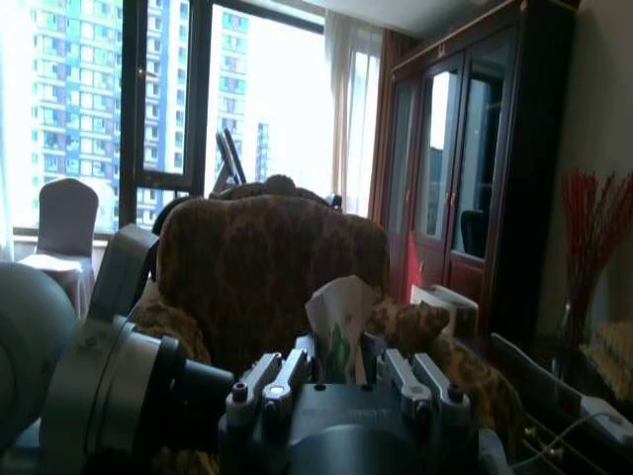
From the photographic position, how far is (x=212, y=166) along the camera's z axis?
316.7 centimetres

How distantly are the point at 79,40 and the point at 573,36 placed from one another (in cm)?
370.7

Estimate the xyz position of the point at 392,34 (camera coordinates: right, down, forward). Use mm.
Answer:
(766, -1651, 3383)

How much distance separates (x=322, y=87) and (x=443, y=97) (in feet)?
4.050

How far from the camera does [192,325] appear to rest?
1.135 meters

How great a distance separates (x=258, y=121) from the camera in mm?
3269

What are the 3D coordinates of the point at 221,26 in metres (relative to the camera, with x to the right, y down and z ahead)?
(-0.944, -1.556, 3.070)

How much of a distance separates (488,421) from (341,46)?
10.108 feet

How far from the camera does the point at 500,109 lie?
203.0 cm

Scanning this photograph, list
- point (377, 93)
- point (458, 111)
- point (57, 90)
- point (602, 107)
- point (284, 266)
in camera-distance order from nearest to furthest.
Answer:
point (284, 266) < point (602, 107) < point (458, 111) < point (57, 90) < point (377, 93)

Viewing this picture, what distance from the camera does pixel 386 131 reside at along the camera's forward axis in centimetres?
340.0

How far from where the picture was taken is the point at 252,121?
3253 millimetres

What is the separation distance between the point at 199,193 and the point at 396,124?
2042mm

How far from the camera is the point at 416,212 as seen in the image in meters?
2.871

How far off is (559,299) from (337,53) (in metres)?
2.514

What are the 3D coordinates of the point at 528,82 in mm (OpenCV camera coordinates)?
(1279, -734, 1954)

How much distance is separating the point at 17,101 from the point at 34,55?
0.309m

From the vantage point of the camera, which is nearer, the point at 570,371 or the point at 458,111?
the point at 570,371

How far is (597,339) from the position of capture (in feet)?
4.868

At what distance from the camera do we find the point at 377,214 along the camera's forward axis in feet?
11.328

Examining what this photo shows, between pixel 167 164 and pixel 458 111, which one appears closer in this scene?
pixel 458 111

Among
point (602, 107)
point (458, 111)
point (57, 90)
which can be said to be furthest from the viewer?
point (57, 90)

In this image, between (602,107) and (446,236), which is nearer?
(602,107)
